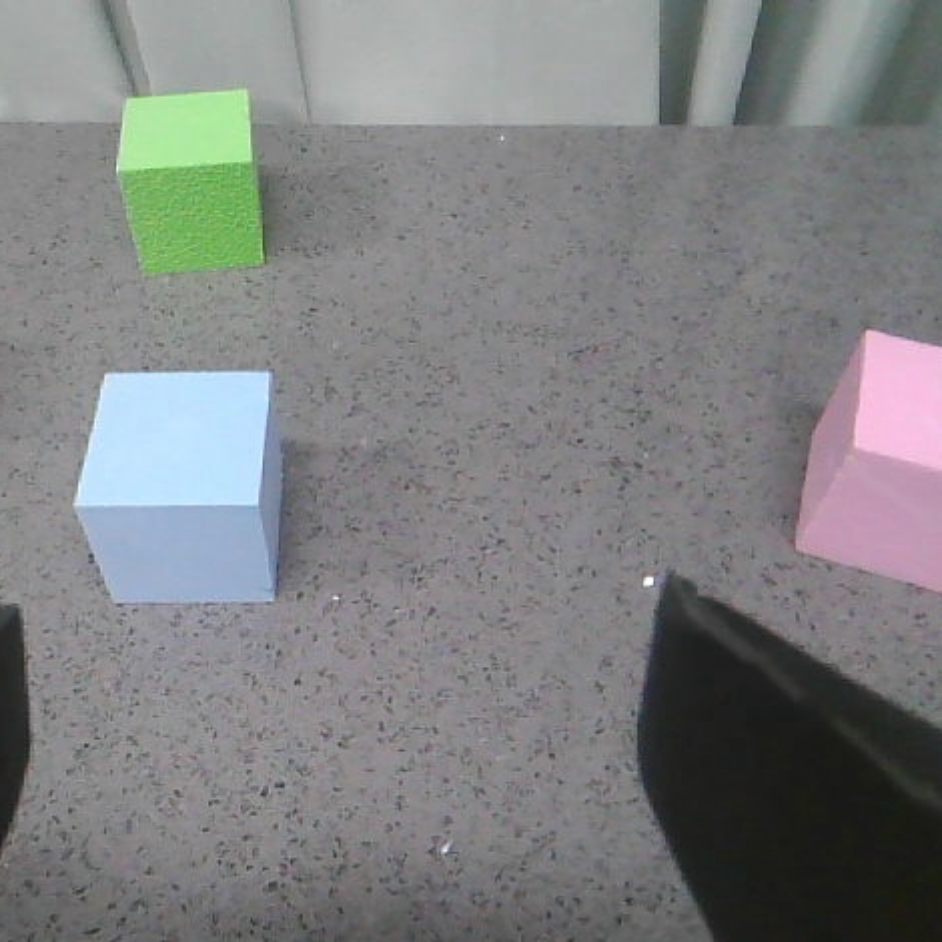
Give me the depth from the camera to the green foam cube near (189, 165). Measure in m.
Somewhere near 0.440 m.
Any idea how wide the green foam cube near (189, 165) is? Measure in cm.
Close to 6.1 cm.
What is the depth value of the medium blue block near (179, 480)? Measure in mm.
Looks like 320 mm.
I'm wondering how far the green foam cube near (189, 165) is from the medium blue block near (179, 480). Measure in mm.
Somewhere around 181 mm.
